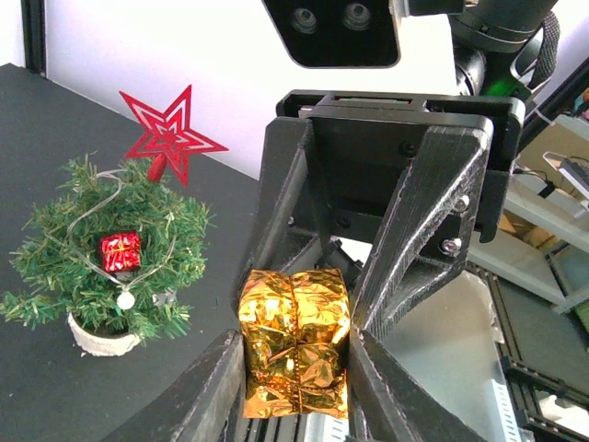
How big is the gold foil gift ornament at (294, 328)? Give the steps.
Actual size ≈ 3.7 cm
Opposite edges: (294, 275), (294, 413)
Size in pixels = 413 − 275 = 138 px
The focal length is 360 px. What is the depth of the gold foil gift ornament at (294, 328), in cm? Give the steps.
Depth = focal length × actual size ÷ size in pixels = 360 × 3.7 ÷ 138 = 9.7 cm
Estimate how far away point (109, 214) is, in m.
0.339
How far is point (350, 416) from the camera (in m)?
0.088
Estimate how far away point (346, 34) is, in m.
0.118
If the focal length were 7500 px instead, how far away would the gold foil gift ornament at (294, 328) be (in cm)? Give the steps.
Depth = focal length × actual size ÷ size in pixels = 7500 × 3.7 ÷ 138 = 201.1 cm
